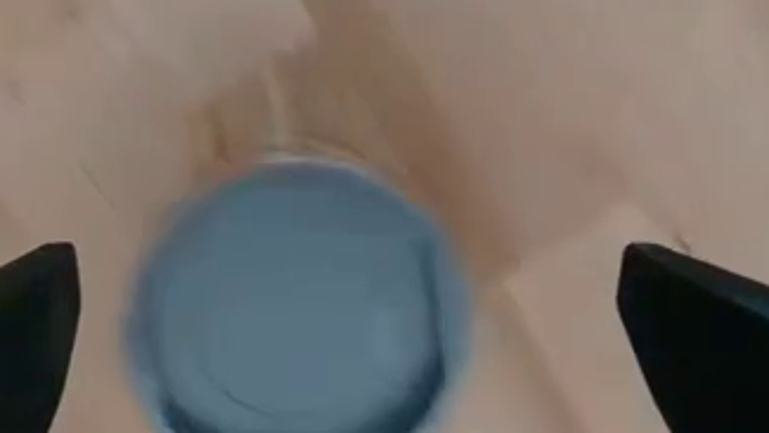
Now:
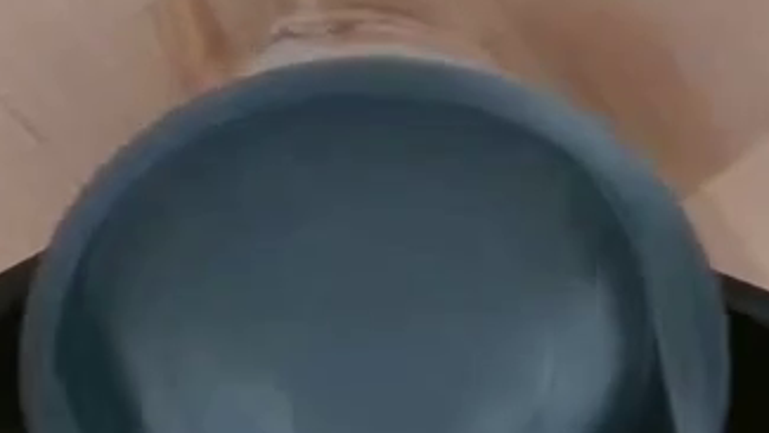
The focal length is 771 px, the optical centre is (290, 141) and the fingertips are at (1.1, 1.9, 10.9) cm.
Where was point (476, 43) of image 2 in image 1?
[380, 170]
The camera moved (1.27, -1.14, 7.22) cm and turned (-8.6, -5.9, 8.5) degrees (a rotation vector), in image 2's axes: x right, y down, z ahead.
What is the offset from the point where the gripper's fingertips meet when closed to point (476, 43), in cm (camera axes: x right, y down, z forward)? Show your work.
In image 1: (380, 170)
Lens distortion: small
With the camera's turn undone = (380, 170) rotated by (8.6, 5.9, -8.5) degrees = (457, 34)
Parallax in x = 457 - 476 = -19 px
Pixels from centre = 457 - 290 = 167 px
Depth = (focal length · move right - pixels from centre · move ahead) / parallax = (771 · 1.27 - 167 · 7.22) / (-19) = (979.17 - 1205.74) / (-19) = -226.57 / (-19) = 11.9 cm
Right of the camera = (x - centre x) · depth / focal length = (476 - 290) · 11.9 / 771 = 2.9 cm
Down from the camera = (y - centre y) · depth / focal length = (43 - 141) · 11.9 / 771 = -1.5 cm
Offset = (right, down, depth) - fingertips = (2.9, -1.5, 11.9) - (1.1, 1.9, 10.9) = (1.8, -3.4, 1.0) cm
Is that point where the fingertips would close? no
